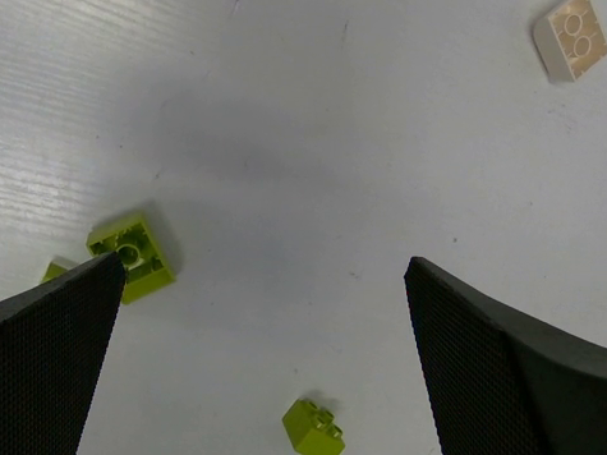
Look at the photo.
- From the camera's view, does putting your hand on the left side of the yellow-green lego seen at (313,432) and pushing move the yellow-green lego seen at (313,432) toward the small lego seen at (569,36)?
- yes
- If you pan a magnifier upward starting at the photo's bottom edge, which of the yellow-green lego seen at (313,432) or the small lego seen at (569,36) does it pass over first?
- the yellow-green lego
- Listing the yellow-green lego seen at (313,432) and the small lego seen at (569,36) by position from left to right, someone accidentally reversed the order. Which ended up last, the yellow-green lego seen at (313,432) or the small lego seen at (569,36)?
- the yellow-green lego
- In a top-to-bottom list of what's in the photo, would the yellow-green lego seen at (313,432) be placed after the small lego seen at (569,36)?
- yes
